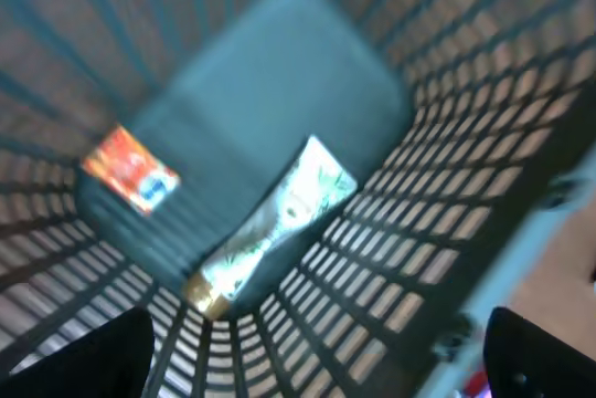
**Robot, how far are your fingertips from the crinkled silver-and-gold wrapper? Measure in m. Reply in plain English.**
Straight-line range from the fingertips to the crinkled silver-and-gold wrapper: 0.265 meters.

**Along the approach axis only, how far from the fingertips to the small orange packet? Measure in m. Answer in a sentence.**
The approach depth from the fingertips to the small orange packet is about 0.243 meters.

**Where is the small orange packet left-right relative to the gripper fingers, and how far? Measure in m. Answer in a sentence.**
For the fingers to line up with the small orange packet, the hand should shift 0.172 meters left.

